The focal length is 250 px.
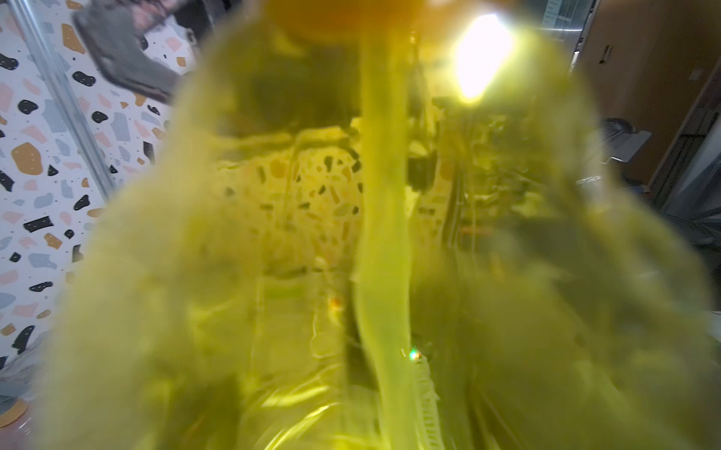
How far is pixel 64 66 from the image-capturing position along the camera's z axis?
627 mm

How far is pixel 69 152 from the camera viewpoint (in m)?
0.669

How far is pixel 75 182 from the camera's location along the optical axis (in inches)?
26.97

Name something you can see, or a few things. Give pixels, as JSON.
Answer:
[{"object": "bottle", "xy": [273, 254]}]

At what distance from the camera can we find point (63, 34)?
601mm

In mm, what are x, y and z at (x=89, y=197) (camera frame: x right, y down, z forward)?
(-766, -102, 721)

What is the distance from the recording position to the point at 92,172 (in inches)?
28.56

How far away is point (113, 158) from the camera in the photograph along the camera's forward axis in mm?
742

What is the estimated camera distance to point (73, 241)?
0.684 meters

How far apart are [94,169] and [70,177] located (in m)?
0.064

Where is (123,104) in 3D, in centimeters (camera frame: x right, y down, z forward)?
(-62.6, -33.0, 67.7)

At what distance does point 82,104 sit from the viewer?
2.198ft
